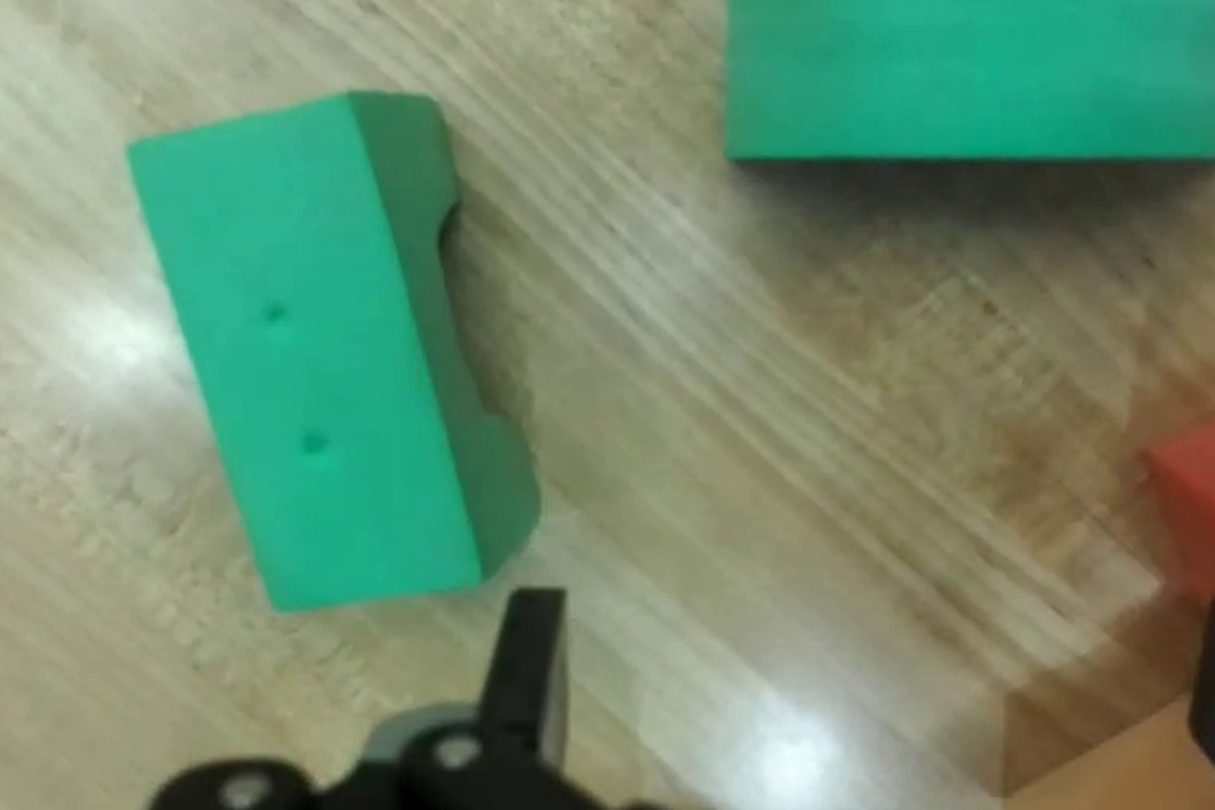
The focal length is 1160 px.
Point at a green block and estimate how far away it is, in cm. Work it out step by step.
Pixel: (297, 197)
Endpoints: (279, 112), (403, 594)
Size in pixels = sqrt((403 - 279)^2 + (594 - 112)^2) = 498 px
Actual size: about 7.4 cm
Distance from the camera = focal length * actual size / size in pixels = 1160 * 7.4 / 498 = 17.2 cm
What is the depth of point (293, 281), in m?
0.172
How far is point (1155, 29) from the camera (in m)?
0.146
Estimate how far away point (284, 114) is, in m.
0.164
